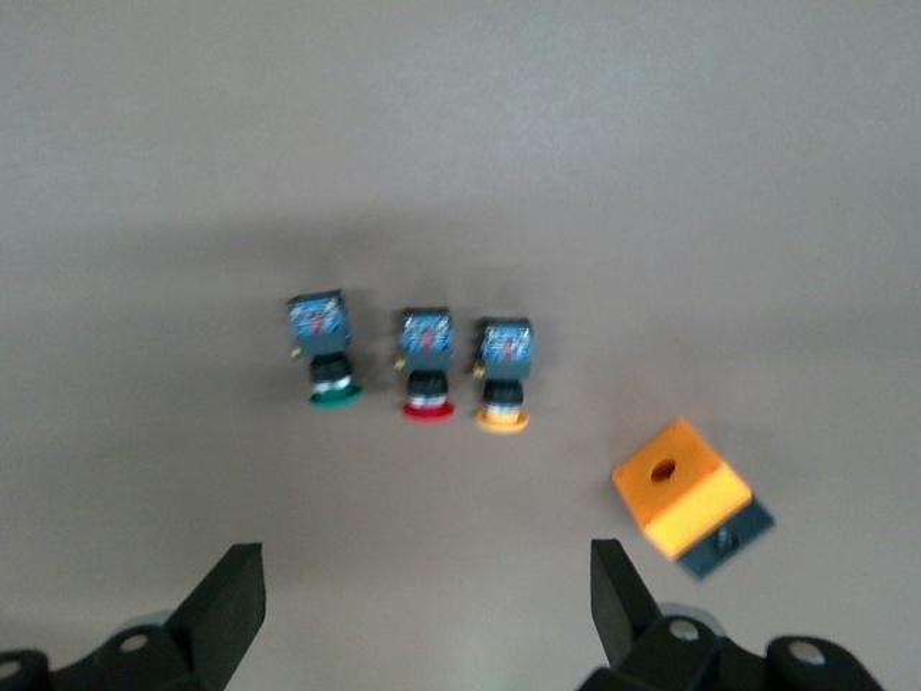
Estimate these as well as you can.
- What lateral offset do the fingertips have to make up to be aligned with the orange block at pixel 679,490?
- Right 16.1 centimeters
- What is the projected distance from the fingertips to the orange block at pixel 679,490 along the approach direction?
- 20.8 centimeters
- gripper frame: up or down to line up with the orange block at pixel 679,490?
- Down
